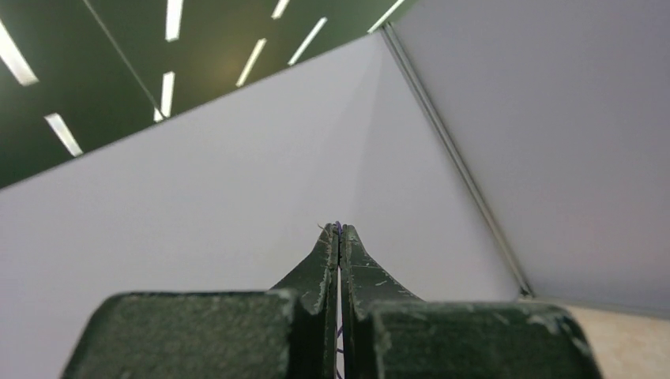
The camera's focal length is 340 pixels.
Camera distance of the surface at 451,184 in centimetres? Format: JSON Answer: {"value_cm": 105.0}
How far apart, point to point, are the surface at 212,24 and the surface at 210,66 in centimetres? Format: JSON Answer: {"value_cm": 30.9}
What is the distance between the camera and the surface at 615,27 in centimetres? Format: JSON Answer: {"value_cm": 63.3}
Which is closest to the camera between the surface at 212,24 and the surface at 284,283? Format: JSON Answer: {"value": "surface at 284,283"}
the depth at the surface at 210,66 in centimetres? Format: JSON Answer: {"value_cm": 258.2}
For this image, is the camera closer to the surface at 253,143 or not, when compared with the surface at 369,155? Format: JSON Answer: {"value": true}
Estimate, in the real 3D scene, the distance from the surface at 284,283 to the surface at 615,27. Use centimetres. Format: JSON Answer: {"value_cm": 82.9}
